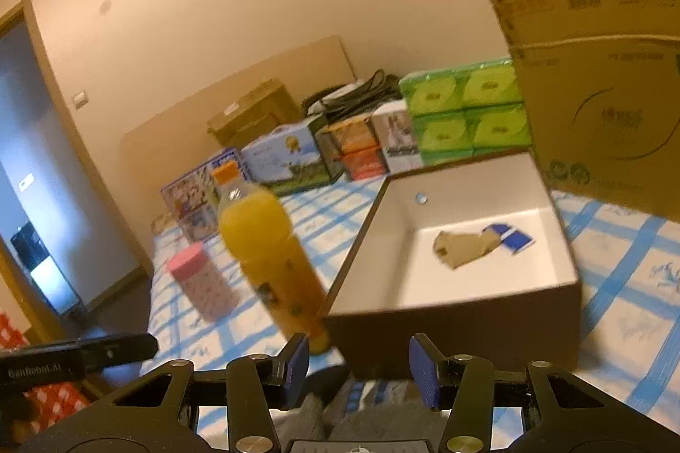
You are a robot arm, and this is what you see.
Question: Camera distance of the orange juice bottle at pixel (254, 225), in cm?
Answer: 40.0 cm.

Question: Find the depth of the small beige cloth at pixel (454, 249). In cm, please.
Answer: 52.7 cm.

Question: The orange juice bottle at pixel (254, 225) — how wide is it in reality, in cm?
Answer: 7.7 cm.

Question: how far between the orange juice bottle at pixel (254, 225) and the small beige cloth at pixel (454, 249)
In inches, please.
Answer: 11.6 in.

